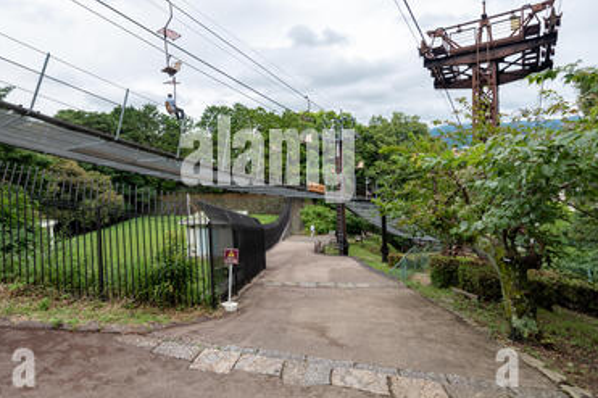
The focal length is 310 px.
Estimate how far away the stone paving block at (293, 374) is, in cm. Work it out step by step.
Endpoints: (294, 360), (294, 385)
Physical size: about 28.3 cm
Size in the image = 385 - 360 = 25 px
Depth = focal length * physical size / size in the image = 310 * 28.3 / 25 = 350.9 cm
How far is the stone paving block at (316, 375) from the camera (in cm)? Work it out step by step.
Endpoints: (304, 374), (330, 374)
Physical size: about 28.8 cm
Size in the image = 330 - 304 = 26 px
Depth = focal length * physical size / size in the image = 310 * 28.8 / 26 = 343.4 cm
